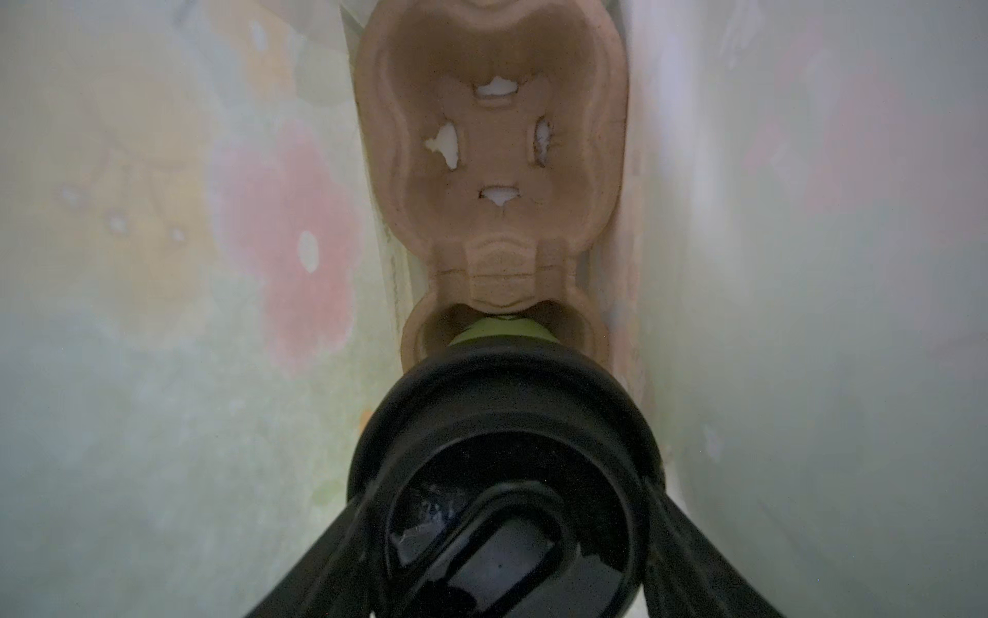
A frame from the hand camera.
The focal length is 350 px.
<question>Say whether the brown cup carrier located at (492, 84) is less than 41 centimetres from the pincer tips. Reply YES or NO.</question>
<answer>YES</answer>
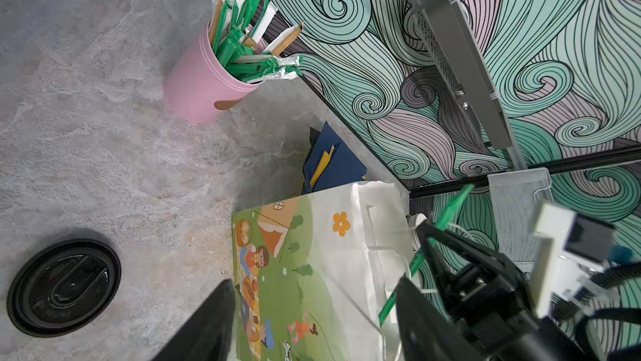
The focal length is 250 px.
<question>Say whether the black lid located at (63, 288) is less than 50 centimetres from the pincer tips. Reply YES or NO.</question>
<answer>YES</answer>
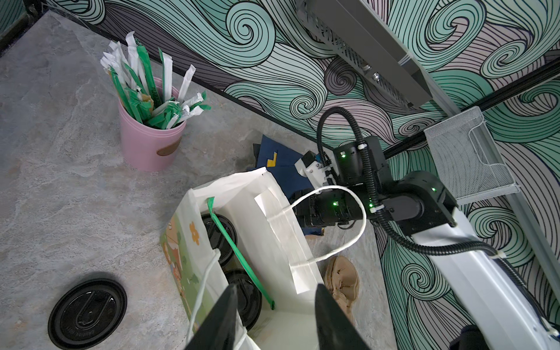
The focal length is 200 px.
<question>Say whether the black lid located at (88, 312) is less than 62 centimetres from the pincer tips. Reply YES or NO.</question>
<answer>YES</answer>
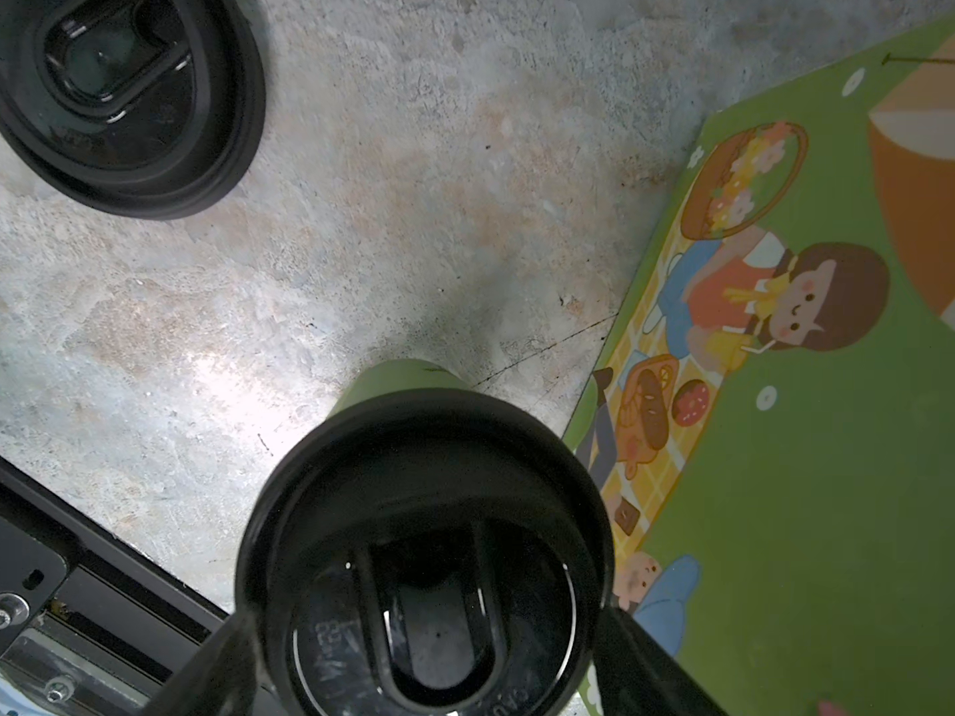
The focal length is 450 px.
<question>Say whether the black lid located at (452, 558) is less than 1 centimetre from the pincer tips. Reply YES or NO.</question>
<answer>NO</answer>
